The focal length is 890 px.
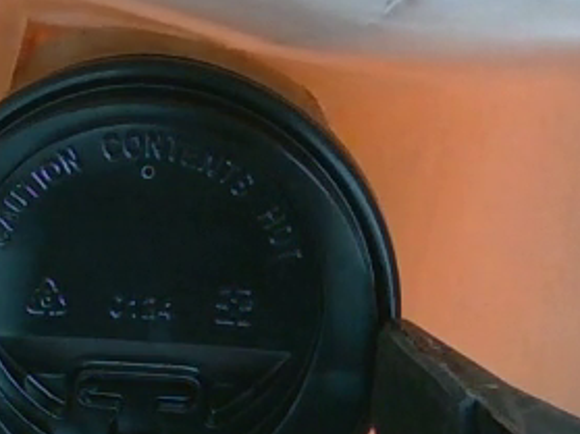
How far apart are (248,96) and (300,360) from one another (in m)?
0.042

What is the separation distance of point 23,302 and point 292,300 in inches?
1.65

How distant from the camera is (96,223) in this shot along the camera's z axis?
13.5cm

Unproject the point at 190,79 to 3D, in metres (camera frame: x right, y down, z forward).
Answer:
(-0.015, -0.020, 0.131)

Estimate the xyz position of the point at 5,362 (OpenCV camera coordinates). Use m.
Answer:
(-0.045, 0.023, 0.137)

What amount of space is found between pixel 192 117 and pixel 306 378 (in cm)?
4.5

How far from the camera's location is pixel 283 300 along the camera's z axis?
13.9 centimetres

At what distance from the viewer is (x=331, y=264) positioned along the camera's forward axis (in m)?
0.137

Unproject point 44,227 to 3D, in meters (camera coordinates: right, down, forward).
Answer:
(-0.038, 0.002, 0.134)

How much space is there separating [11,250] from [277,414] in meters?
0.049

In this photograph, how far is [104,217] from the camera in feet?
0.441

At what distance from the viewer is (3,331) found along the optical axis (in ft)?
0.449

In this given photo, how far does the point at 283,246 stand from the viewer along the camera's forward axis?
0.449 feet

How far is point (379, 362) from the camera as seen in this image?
138 mm

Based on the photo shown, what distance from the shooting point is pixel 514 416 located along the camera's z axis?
100 millimetres

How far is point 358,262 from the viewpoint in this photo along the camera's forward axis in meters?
0.138

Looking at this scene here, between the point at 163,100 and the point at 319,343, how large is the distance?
0.044 meters
